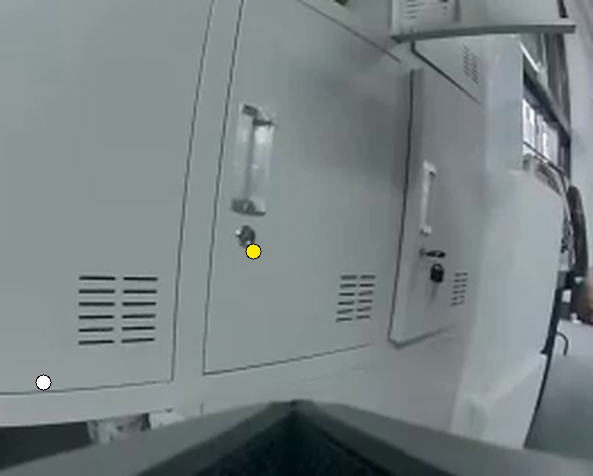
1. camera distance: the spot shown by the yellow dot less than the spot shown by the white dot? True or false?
false
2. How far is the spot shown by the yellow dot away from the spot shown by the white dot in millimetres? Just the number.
223
